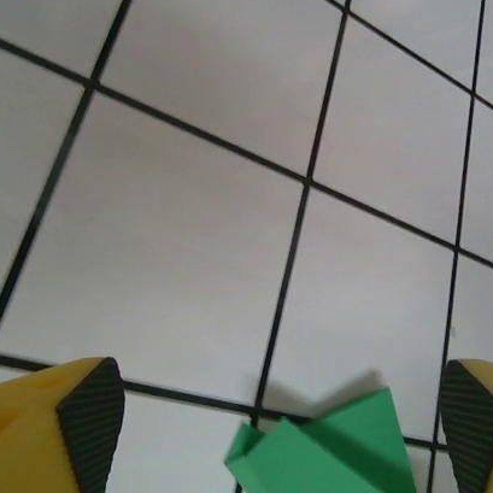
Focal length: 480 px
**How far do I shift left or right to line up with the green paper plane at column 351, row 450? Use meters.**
0.031 meters right

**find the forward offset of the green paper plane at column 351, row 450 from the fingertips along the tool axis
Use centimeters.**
6.6 centimeters

